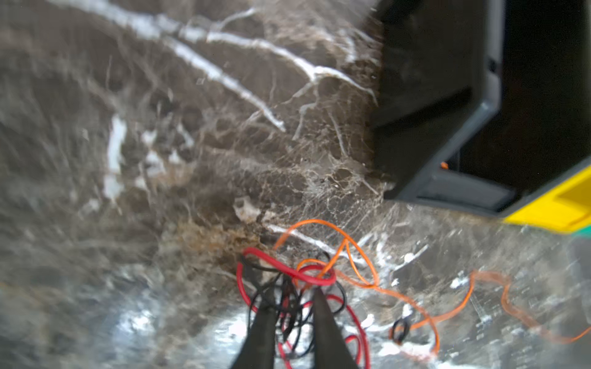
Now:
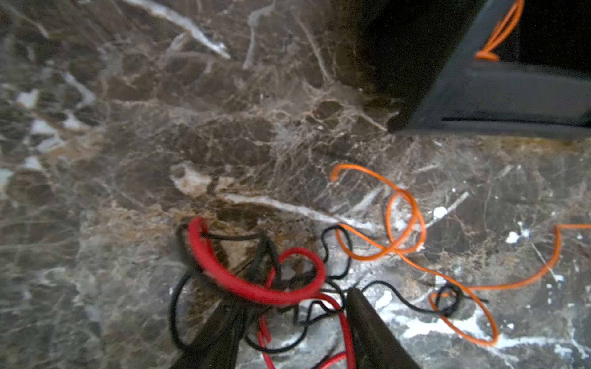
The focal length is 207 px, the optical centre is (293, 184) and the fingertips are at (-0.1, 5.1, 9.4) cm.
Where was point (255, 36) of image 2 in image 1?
[302, 120]
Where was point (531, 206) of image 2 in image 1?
[466, 262]
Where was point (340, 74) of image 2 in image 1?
[352, 152]
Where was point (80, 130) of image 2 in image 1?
[178, 164]
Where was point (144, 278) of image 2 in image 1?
[199, 281]
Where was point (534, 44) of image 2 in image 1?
[468, 161]
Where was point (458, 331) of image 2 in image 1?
[417, 355]
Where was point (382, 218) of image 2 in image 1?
[370, 257]
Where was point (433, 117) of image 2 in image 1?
[411, 195]
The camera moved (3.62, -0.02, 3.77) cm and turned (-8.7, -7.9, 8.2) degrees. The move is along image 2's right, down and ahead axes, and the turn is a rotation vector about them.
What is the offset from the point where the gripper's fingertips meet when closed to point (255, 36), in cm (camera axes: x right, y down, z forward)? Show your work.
In image 1: (302, 120)
Lens distortion: small
Corrected for the turn = (302, 120) rotated by (8.7, 7.9, -8.2) degrees = (320, 80)
Disparity in x = 320 − 255 = 65 px
Pixels from centre = 320 − 293 = 27 px
Depth = (focal length × move right − pixels from centre × move ahead) / disparity = (207 × 3.62 − 27 × 3.77) / 65 = (749.34 − 101.79) / 65 = 647.55 / 65 = 10.0 cm
Right of the camera ≈ -1.8 cm
Down from the camera ≈ -6.7 cm
From the fingertips = (right, down, depth) − fingertips = (-1.8, -6.7, 10.0) − (-0.1, 5.1, 9.4) = (-1.7, -11.8, 0.6) cm
Is that point where the fingertips would close? no
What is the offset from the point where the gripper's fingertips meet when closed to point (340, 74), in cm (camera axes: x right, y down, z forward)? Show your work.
In image 1: (352, 152)
Lens distortion: small
Corrected for the turn = (352, 152) rotated by (8.7, 7.9, -8.2) degrees = (379, 105)
Disparity in x = 379 − 340 = 39 px
Pixels from centre = 379 − 293 = 86 px
Depth = (focal length × move right − pixels from centre × move ahead) / disparity = (207 × 3.62 − 86 × 3.77) / 39 = (749.34 − 324.22) / 39 = 425.12 / 39 = 10.9 cm
Right of the camera ≈ 2.5 cm
Down from the camera ≈ -5.4 cm
From the fingertips = (right, down, depth) − fingertips = (2.5, -5.4, 10.9) − (-0.1, 5.1, 9.4) = (2.6, -10.5, 1.5) cm
Is that point where the fingertips would close? no
